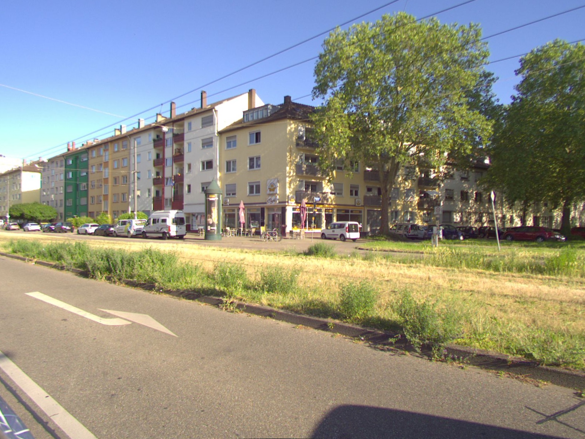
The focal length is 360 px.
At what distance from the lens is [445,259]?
11.7 meters

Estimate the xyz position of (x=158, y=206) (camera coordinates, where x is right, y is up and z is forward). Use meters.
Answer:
(-19.80, 1.91, 53.29)

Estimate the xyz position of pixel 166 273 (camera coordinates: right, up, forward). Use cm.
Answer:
(-268, -111, 767)

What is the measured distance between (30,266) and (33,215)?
77.1m

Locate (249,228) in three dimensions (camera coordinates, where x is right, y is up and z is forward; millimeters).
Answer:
(-5311, -1113, 45220)

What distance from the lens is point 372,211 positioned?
4553cm

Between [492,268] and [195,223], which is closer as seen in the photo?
[492,268]

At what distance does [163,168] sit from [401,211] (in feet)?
111

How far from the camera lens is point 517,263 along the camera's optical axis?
34.9 ft

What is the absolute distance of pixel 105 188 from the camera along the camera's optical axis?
210ft

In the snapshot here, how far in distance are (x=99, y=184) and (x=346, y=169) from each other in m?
51.3

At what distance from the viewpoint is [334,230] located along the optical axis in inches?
1396

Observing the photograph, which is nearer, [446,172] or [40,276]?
[40,276]

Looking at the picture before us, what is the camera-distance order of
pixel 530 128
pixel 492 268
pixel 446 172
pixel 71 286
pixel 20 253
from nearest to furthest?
pixel 71 286, pixel 492 268, pixel 20 253, pixel 530 128, pixel 446 172

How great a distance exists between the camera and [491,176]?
51721mm

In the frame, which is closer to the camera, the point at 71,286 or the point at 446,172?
the point at 71,286

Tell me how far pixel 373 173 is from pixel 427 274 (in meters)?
36.1

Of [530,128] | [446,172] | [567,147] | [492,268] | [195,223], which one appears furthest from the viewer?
[195,223]

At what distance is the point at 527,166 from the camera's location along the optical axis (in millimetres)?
33362

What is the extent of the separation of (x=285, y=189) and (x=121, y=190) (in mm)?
35789

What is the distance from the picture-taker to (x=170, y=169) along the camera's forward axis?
170 ft

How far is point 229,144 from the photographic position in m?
46.3

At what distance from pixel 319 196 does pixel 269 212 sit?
22.3 ft
